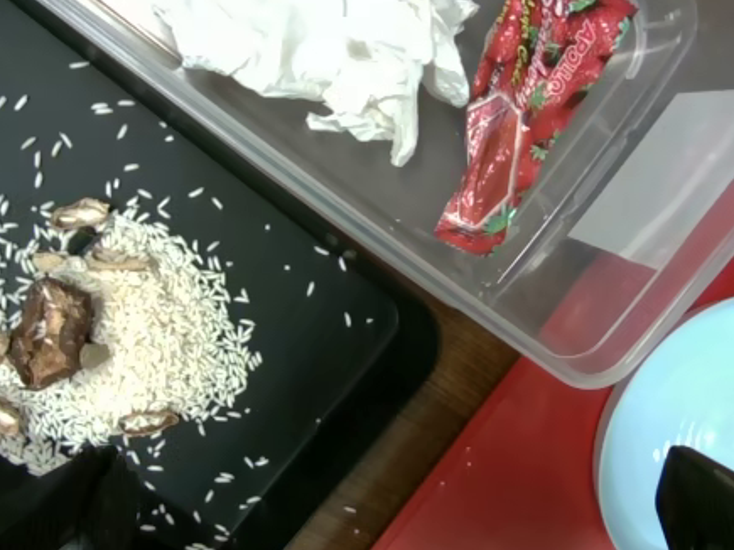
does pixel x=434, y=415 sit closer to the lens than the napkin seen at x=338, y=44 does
no
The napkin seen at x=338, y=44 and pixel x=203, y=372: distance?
158 mm
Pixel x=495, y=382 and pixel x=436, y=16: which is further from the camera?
pixel x=495, y=382
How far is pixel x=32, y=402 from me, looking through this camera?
254 mm
